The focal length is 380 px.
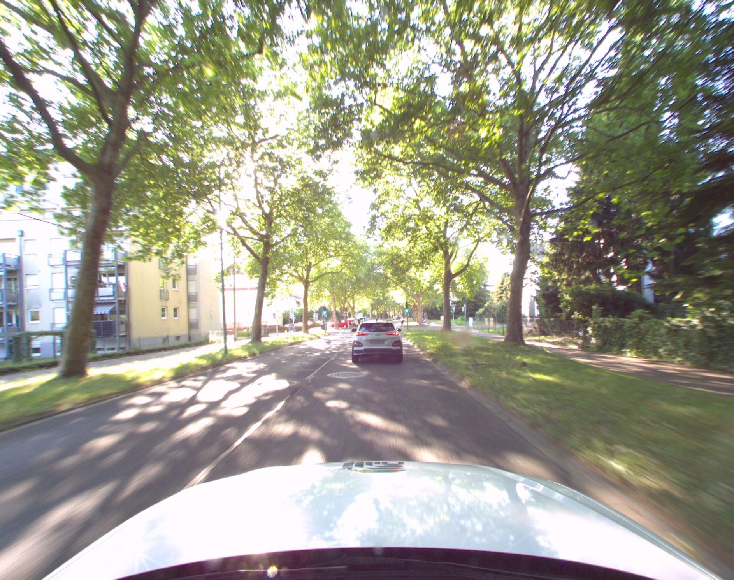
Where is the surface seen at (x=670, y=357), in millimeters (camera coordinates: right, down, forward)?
(11392, 2501, 13961)

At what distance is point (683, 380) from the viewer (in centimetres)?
1020

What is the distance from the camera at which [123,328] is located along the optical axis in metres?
29.1

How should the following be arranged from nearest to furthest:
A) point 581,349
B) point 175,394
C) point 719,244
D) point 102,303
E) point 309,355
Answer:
point 175,394 < point 719,244 < point 309,355 < point 581,349 < point 102,303

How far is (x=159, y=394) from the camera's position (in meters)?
8.07

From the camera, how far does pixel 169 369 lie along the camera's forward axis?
1142 centimetres

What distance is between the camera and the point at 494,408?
6.22m

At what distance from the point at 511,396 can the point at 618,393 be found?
1692mm

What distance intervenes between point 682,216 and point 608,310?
33.6 feet

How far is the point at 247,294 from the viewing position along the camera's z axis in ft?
212

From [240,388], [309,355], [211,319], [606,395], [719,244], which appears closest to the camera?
[606,395]

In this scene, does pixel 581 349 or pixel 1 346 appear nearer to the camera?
pixel 581 349

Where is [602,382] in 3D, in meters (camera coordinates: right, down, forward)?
(4.68, 1.82, 7.37)

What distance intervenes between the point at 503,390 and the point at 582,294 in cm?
1495

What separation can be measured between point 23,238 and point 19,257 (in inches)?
59.6

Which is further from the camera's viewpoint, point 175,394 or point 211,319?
point 211,319

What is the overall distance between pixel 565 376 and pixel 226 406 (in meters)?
7.16

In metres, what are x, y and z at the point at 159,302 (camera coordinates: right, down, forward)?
(-18.45, 1.13, 33.66)

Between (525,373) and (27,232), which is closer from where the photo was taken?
(525,373)

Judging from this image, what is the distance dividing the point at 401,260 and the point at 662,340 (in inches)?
875

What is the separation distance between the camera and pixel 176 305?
3622 centimetres

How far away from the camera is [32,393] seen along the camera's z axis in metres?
7.94

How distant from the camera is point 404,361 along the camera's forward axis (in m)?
13.4
